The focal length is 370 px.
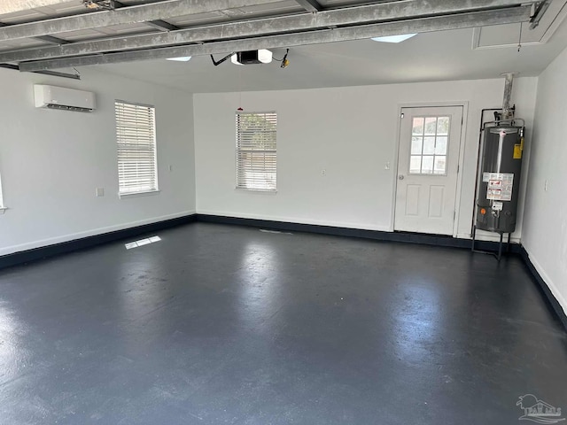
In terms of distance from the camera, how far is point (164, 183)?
21.6 ft

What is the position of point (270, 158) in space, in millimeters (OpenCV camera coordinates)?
(-236, -986, 6777)

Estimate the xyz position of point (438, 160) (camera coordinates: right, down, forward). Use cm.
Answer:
(235, -79, 559)

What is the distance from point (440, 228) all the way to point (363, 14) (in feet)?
13.7

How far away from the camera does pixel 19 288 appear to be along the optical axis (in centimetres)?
370

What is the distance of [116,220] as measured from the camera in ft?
18.7

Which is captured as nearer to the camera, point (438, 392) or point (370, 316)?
point (438, 392)

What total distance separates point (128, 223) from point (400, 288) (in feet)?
14.1

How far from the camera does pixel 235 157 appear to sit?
7031 mm

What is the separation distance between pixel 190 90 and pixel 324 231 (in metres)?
3.51

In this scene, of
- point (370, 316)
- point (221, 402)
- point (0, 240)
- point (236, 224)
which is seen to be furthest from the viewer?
point (236, 224)

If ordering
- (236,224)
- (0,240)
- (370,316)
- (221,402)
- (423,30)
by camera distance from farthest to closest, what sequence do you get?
1. (236,224)
2. (0,240)
3. (370,316)
4. (423,30)
5. (221,402)

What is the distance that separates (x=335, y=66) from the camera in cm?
454

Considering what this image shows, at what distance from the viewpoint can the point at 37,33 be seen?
266 cm

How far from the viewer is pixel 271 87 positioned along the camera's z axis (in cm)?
614

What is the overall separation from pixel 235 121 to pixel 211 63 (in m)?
2.48

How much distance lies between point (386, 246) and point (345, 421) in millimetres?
3948

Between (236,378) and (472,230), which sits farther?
(472,230)

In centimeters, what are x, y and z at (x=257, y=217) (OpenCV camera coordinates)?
(-50, 9, 699)

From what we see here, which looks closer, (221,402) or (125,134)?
(221,402)

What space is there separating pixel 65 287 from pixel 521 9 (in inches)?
175

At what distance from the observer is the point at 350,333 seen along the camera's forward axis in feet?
9.37

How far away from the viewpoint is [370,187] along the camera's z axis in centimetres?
603
